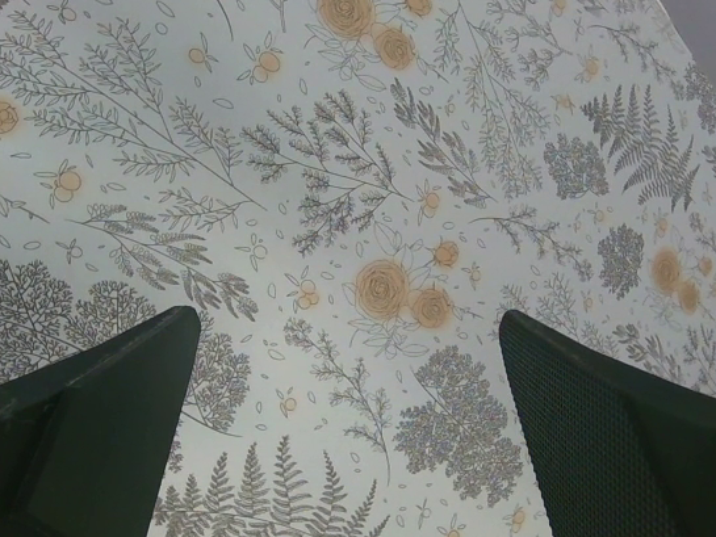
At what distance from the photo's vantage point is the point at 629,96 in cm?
43.8

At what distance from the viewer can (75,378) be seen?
90 mm

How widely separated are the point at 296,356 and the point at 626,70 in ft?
1.204

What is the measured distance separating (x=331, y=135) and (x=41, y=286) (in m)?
0.183

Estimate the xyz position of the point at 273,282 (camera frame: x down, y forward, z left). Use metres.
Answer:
(0.009, 0.308, 0.050)

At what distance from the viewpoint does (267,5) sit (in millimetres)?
302

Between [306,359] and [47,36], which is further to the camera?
[306,359]

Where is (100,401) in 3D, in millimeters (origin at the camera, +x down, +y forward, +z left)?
(24, 94, 47)

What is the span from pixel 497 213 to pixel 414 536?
0.234 metres

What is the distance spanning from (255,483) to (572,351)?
0.250m

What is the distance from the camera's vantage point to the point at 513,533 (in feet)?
1.284

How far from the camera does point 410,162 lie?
0.347 metres

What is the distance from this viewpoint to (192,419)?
0.948 ft

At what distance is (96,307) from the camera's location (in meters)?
0.267

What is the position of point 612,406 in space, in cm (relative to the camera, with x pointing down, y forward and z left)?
(2.3, 8.7, -4.3)

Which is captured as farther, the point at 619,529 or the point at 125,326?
the point at 125,326

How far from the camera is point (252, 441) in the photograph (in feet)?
0.998

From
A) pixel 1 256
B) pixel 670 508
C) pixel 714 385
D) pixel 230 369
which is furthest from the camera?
pixel 714 385

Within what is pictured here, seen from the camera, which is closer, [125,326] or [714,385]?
[125,326]

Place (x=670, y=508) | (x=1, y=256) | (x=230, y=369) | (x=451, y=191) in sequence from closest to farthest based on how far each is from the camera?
(x=670, y=508) → (x=1, y=256) → (x=230, y=369) → (x=451, y=191)

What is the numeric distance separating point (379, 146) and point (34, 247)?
0.677ft

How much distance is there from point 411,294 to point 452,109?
13.3 centimetres

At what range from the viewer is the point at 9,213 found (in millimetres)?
249
